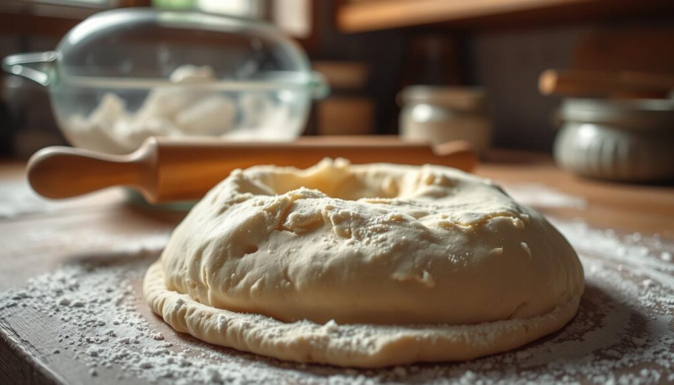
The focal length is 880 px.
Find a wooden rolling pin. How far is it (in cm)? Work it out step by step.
Position in the image: (216, 164)
Edge pixels: (27, 174), (469, 147)
Size in the image = √((469 - 27)² + (174 - 147)²) = 443 px
Actual size ≈ 36.4 cm
Depth = focal length × actual size / size in the image = 880 × 36.4 / 443 = 72.3 cm
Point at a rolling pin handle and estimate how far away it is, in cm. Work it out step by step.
Position in the image: (79, 172)
Edge pixels: (27, 173), (141, 170)
Size in the image = √((141 - 27)² + (173 - 170)²) = 114 px
Actual size ≈ 8.8 cm
Depth = focal length × actual size / size in the image = 880 × 8.8 / 114 = 67.9 cm
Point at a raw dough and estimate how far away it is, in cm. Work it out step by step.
Position in the image: (364, 268)
Edge pixels: (155, 264), (580, 271)
Size in the image = √((580 - 155)² + (271 - 264)²) = 425 px
Actual size ≈ 25.3 cm
Depth = focal length × actual size / size in the image = 880 × 25.3 / 425 = 52.4 cm
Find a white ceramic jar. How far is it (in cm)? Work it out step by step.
Position in the image: (445, 115)
Edge pixels: (400, 106), (490, 124)
Size in the image = √((490 - 400)² + (124 - 106)²) = 92 px
Actual size ≈ 12.0 cm
Depth = focal length × actual size / size in the image = 880 × 12.0 / 92 = 114.8 cm
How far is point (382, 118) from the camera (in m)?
1.544
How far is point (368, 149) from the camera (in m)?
0.808
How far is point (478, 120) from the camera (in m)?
1.155
